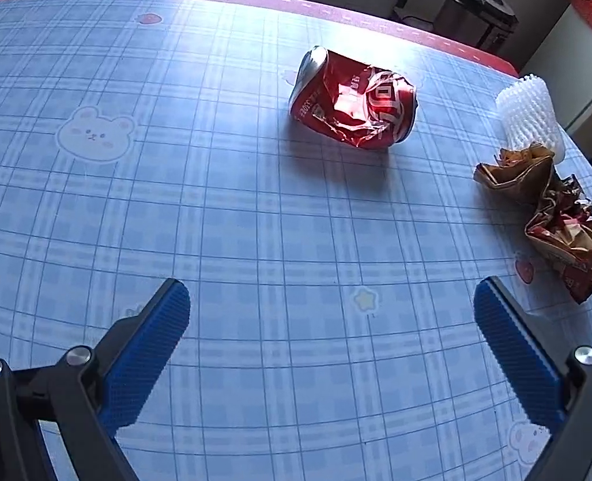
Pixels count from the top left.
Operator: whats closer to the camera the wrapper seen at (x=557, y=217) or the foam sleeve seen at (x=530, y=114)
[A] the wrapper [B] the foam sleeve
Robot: A
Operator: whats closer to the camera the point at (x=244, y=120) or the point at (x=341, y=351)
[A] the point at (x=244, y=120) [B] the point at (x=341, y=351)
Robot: B
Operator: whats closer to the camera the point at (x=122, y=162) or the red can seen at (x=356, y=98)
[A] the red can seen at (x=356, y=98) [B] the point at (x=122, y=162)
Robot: B
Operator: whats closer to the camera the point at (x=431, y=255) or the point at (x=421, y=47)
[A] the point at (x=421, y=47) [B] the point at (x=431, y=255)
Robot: B
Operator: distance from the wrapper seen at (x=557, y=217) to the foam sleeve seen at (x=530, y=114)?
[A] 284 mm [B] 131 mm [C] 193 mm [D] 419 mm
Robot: B
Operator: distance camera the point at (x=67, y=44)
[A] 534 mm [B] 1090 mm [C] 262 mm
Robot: C
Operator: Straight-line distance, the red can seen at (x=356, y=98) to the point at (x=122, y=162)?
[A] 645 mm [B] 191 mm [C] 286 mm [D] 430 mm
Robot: B
